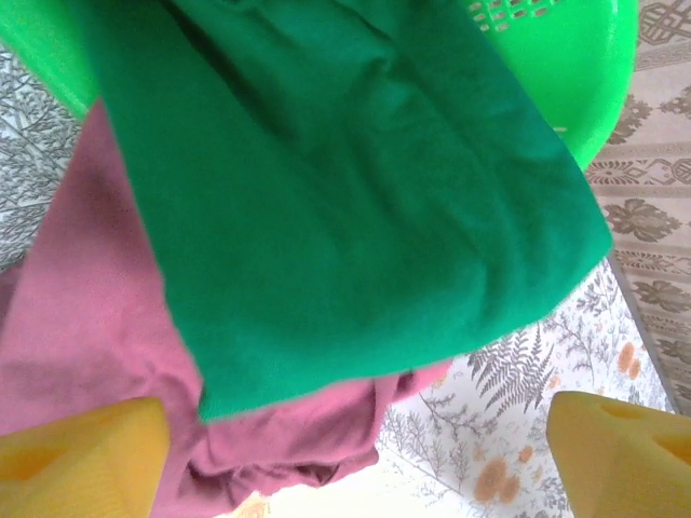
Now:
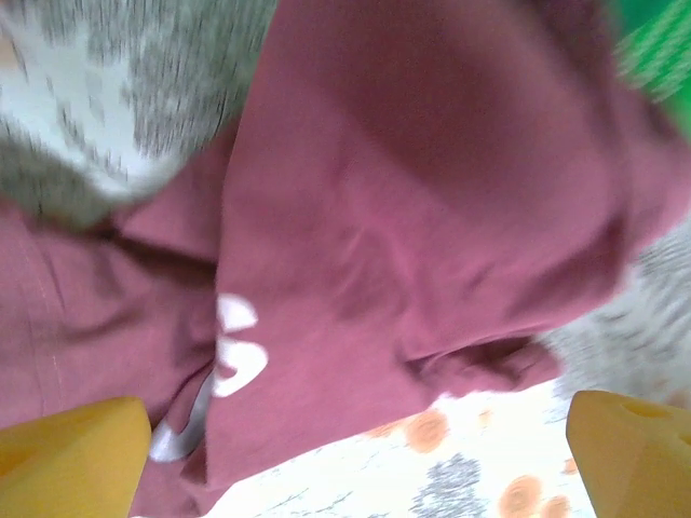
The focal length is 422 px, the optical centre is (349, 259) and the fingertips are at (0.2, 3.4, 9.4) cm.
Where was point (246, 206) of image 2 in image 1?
[19, 371]
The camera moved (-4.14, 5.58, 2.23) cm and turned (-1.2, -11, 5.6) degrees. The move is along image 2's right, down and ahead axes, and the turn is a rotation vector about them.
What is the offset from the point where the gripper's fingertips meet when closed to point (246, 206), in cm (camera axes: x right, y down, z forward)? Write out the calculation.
In image 1: (19, 371)
Lens distortion: small
With the camera's turn undone = (19, 371) rotated by (1.2, 11, -5.6) degrees = (145, 374)
Parallax in y = 374 - 206 = 168 px
Pixels from centre = 374 - 259 = 115 px
Depth = (focal length * move down - pixels from centre * move ahead) / parallax = (422 * 5.58 - 115 * 2.23) / 168 = (2354.76 - 256.45) / 168 = 2098.31 / 168 = 12.5 cm
Right of the camera = (x - centre x) * depth / focal length = (246 - 349) * 12.5 / 422 = -3.1 cm
Down from the camera = (y - centre y) * depth / focal length = (206 - 259) * 12.5 / 422 = -1.6 cm
From the fingertips = (right, down, depth) - fingertips = (-3.1, -1.6, 12.5) - (0.2, 3.4, 9.4) = (-3.3, -5.0, 3.1) cm
Would closing now pinch that exact spot? no
